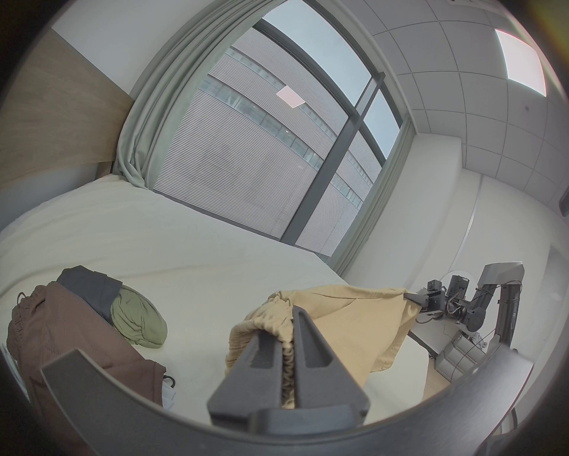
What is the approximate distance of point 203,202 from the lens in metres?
1.112

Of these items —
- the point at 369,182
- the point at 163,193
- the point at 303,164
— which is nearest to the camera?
the point at 163,193

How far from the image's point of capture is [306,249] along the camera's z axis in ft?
5.647

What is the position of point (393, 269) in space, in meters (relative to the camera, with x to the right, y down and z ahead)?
(1.406, 0.532, 1.689)

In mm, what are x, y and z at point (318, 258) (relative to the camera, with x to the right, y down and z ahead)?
(363, 322, 1596)

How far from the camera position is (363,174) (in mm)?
1740

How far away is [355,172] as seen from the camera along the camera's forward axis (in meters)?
1.664

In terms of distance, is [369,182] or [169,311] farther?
[369,182]

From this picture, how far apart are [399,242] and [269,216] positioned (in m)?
1.696

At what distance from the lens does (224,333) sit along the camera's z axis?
31.7 centimetres

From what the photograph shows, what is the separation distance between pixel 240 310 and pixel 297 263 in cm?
73.9

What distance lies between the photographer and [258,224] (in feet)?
4.715

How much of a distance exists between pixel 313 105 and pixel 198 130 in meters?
1.043

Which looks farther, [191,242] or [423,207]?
[423,207]

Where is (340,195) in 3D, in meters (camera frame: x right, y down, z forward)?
(0.652, -0.378, 1.676)

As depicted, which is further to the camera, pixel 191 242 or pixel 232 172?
pixel 232 172

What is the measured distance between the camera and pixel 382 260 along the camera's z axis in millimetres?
1812

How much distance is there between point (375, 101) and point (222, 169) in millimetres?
2008

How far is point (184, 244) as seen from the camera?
554 mm

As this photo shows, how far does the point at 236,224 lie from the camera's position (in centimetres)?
132.3

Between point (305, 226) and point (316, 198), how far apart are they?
12.03 inches

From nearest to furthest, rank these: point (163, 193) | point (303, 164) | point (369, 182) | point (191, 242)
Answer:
point (191, 242) < point (163, 193) < point (303, 164) < point (369, 182)

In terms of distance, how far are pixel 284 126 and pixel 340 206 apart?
41.94 inches
